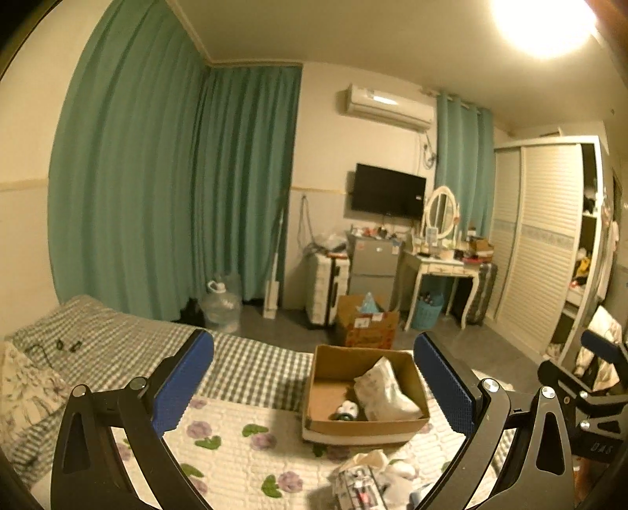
Tell me how far into the scene pixel x=360, y=330 sits, measured from the camera. A rough figure will do. Answer: 1.6 meters
What's the camera depth reading for pixel x=418, y=104? A rough figure will do. Answer: 1.8 meters
Tell me how far into the scene pixel x=420, y=168 sits, measured from the camera. A rough figure will do. Answer: 2.1 meters
Camera distance of pixel x=249, y=86? A rough figure will do. Answer: 1.8 meters
Estimate the distance from the camera to pixel x=291, y=206. A rough figure will do. Answer: 2.1 meters
how far away is pixel x=247, y=164 from the camera in this shot
A rough figure will do. Answer: 2.0 meters
